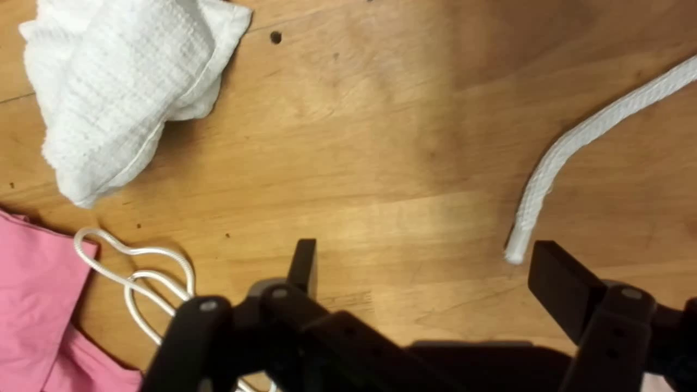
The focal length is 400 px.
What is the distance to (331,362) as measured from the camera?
87mm

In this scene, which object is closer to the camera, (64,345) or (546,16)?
(546,16)

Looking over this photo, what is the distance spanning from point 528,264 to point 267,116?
241 mm

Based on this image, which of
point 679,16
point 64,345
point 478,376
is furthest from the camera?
point 64,345

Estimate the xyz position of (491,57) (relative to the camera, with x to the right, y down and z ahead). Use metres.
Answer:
(0.099, -0.098, 0.279)

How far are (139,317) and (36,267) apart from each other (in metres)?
0.11

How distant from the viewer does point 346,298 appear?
1.187 feet

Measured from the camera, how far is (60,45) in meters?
0.30

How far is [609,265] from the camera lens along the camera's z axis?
0.30 metres

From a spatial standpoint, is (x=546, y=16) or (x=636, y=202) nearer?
(x=546, y=16)

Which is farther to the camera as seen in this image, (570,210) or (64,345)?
(64,345)

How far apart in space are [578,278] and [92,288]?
457 mm

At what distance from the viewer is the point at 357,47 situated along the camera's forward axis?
0.970 feet

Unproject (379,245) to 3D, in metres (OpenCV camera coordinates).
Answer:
(0.025, 0.040, 0.340)

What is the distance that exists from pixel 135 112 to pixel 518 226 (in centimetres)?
28.8

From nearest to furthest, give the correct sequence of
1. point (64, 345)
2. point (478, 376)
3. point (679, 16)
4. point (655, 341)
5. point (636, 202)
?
1. point (478, 376)
2. point (655, 341)
3. point (679, 16)
4. point (636, 202)
5. point (64, 345)

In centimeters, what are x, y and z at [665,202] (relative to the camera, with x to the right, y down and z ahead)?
(22.2, 0.3, 28.1)

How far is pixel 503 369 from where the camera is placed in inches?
3.45

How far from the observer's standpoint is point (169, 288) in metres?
0.40

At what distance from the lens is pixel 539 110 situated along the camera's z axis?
283 mm

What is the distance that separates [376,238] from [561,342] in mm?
174

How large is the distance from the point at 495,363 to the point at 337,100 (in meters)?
0.25

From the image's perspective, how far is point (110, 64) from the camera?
26.1cm
